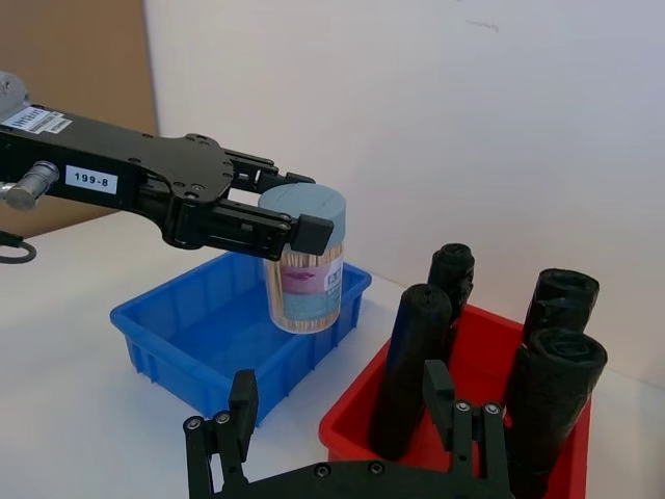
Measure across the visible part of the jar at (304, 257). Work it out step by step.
Actual span ≈ 4.4 cm
Edges: (265, 262), (341, 254)
Span in pixels = sqrt((341 - 265)^2 + (262 - 254)^2) = 76 px
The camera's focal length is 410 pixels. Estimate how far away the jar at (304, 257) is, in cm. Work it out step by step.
Distance from the camera = focal length * actual span / span in pixels = 410 * 4.4 / 76 = 23.7 cm
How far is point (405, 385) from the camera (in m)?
0.319
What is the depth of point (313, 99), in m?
0.592
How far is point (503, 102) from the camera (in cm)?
45.6
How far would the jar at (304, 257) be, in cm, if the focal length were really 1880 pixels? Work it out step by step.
Distance from the camera = focal length * actual span / span in pixels = 1880 * 4.4 / 76 = 108.8 cm
